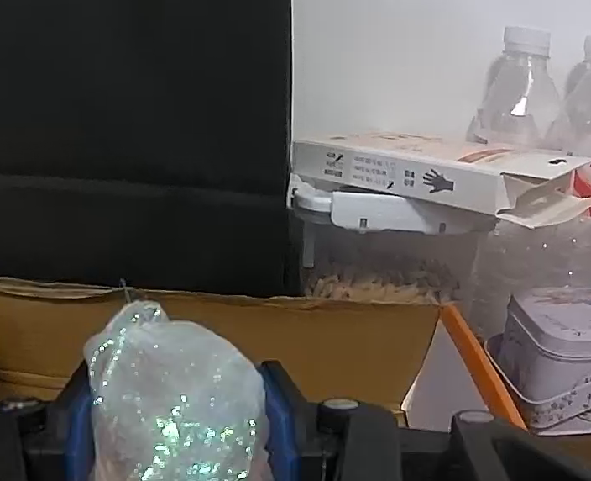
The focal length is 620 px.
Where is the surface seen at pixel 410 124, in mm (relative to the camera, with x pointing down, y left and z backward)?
(-80, -82, -428)

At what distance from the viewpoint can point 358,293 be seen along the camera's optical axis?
0.35m

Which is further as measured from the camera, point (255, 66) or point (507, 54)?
point (507, 54)

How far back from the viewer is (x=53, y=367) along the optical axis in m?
0.34

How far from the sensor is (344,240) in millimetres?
344

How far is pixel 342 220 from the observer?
1.059 feet

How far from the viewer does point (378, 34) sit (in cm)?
41.0

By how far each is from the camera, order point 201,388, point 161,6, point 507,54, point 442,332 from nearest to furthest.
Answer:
point 201,388 → point 161,6 → point 442,332 → point 507,54

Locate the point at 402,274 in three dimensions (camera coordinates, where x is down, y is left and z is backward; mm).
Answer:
(19, -61, -352)

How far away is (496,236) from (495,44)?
135 mm

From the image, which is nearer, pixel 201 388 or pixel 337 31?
pixel 201 388

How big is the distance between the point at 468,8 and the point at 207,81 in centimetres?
20.9

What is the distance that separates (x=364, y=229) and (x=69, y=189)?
161mm

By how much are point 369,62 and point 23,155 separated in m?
0.24

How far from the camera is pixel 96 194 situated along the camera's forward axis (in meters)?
0.33

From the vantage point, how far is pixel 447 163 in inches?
11.80

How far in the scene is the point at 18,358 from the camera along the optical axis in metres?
0.34
